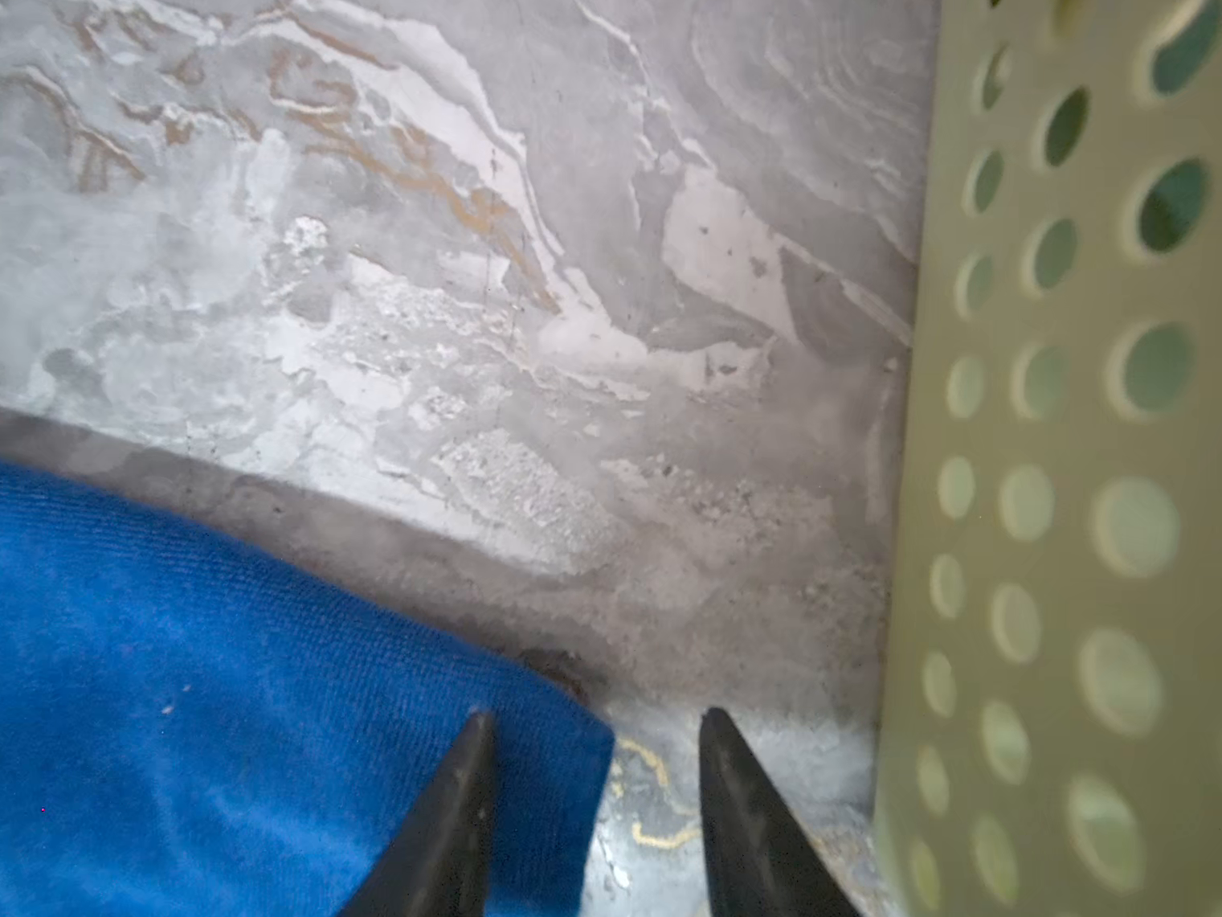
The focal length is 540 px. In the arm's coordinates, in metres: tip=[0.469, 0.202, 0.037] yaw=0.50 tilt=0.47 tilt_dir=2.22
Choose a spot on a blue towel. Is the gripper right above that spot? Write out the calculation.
Blue towel: at (159, 732)
Spot straight below the gripper: (595, 722)
Error right in the picture ~ -0.087 m
Error up in the picture ~ -0.006 m
Picture right, in the arm's axes = (cos(yaw), sin(yaw)) = (cos(0.50), sin(0.50)) = (0.878, 0.479)
Picture up, in the arm's axes = (-sin(yaw), cos(yaw)) = (-0.479, 0.878)
Move = error right * picture right + error up * picture up = -0.087 * (0.878, 0.479) + (-0.006) * (-0.479, 0.878) = (-0.074, -0.047) m
New position = tip + move = (0.469, 0.202) + (-0.074, -0.047) = (0.395, 0.155) m
Distance to move = sqrt((-0.074)**2 + (-0.047)**2) = 0.088 m
Lined up (within 0.02 m)? 0.088 >= 0.02, so no
